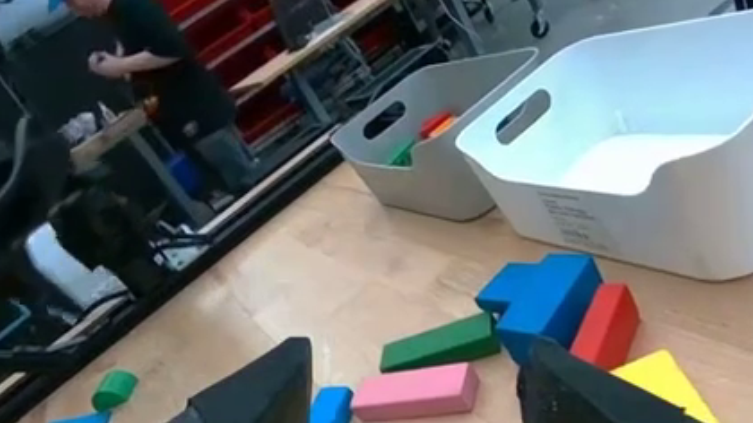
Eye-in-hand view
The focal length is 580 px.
Can you estimate how wide the pink bar actually is?
Something like 0.025 m.
Measure how far the pink bar at x=425, y=391 and the white bin at x=712, y=165 are from each other.
It comes to 0.180 m.
How far is the white bin at x=712, y=165 from where the picture was taken?
0.249 m from the camera.
